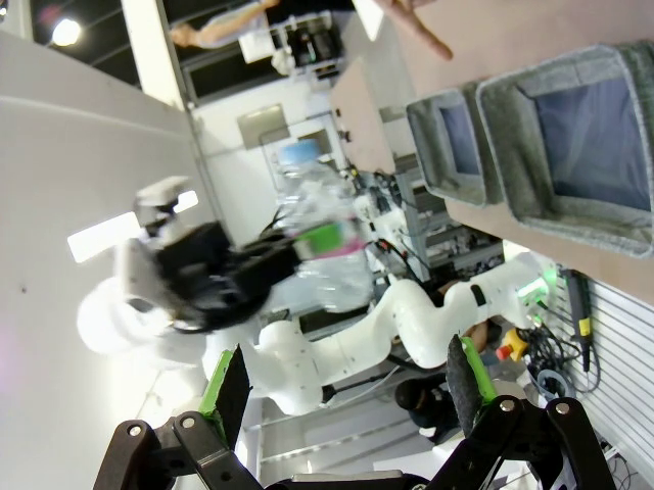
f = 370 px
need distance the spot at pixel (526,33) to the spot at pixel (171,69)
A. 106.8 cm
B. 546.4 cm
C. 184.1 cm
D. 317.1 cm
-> B
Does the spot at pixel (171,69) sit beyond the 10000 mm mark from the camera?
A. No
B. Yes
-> A
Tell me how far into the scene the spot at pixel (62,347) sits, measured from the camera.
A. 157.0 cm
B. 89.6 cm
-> A
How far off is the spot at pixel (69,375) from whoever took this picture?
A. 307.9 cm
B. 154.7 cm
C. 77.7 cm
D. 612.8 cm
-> B
